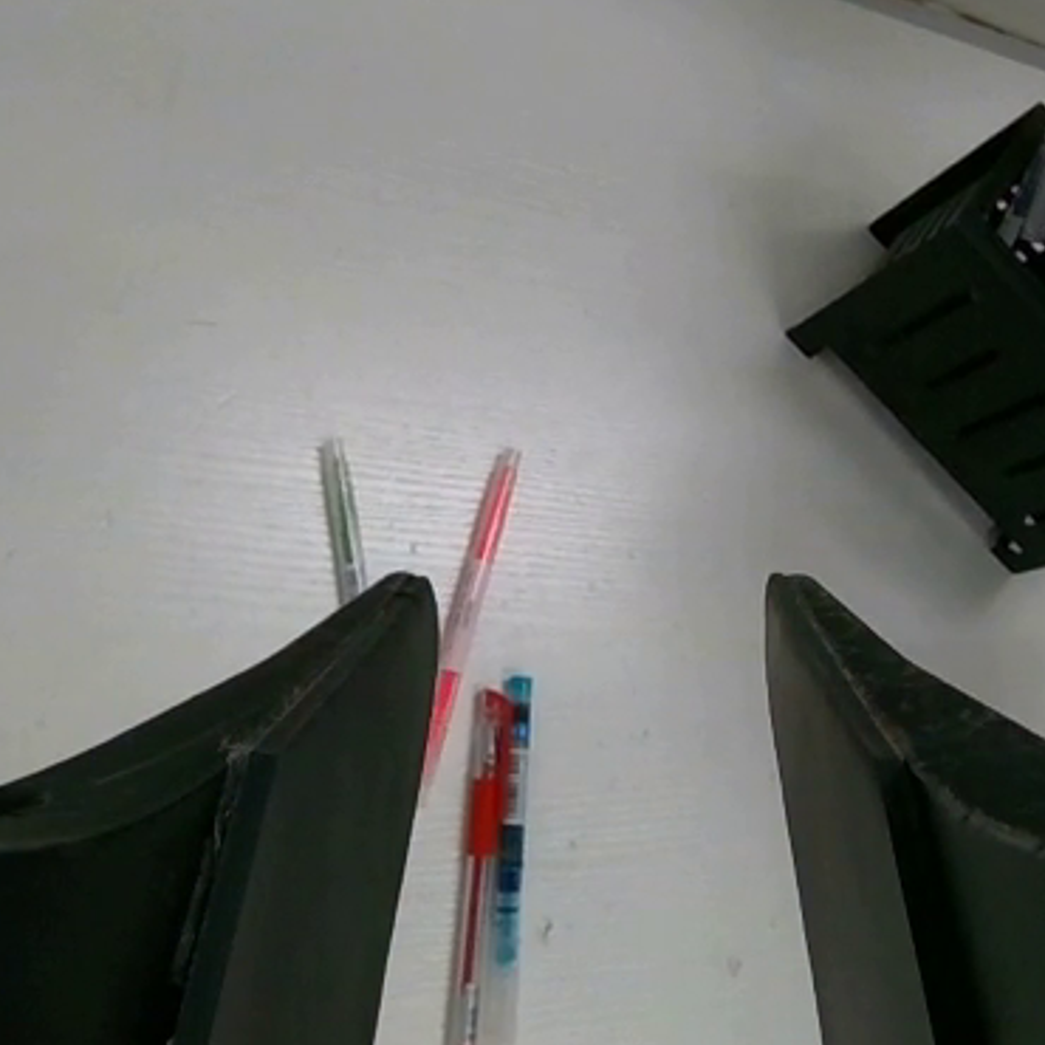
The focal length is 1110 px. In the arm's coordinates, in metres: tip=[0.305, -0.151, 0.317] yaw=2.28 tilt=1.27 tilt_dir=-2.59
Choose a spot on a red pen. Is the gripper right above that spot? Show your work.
Red pen: at (492, 747)
Going straight down, the gripper lands at: (246, 769)
Offset right in the picture ≈ 0.093 m
Offset up in the picture ≈ 0.012 m
Picture right, in the arm's axes = (cos(yaw), sin(yaw)) = (cos(2.28), sin(2.28)) = (-0.651, 0.759)
Picture up, in the arm's axes = (-sin(yaw), cos(yaw)) = (-0.759, -0.651)
Move = offset right · picture right + offset up · picture up = 0.093 · (-0.651, 0.759) + 0.012 · (-0.759, -0.651) = (-0.070, 0.063) m
Goal = tip + move = (0.305, -0.151) + (-0.070, 0.063) = (0.235, -0.088) m
Distance to move = √((-0.070)² + 0.063²) = 0.094 m
Lined up (within 0.02 m)? 0.094 ≥ 0.02, so no
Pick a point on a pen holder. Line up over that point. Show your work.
Pen holder: at (992, 345)
Going straight down, the gripper lands at: (246, 769)
Offset right in the picture ≈ 0.289 m
Offset up in the picture ≈ 0.188 m
Picture right, in the arm's axes = (cos(yaw), sin(yaw)) = (cos(2.28), sin(2.28)) = (-0.651, 0.759)
Picture up, in the arm's axes = (-sin(yaw), cos(yaw)) = (-0.759, -0.651)
Move = offset right · picture right + offset up · picture up = 0.289 · (-0.651, 0.759) + 0.188 · (-0.759, -0.651) = (-0.331, 0.097) m
Goal = tip + move = (0.305, -0.151) + (-0.331, 0.097) = (-0.026, -0.054) m
Distance to move = √((-0.331)² + 0.097²) = 0.345 m
Already lined up (within 0.02 m)? 0.345 ≥ 0.02, so no
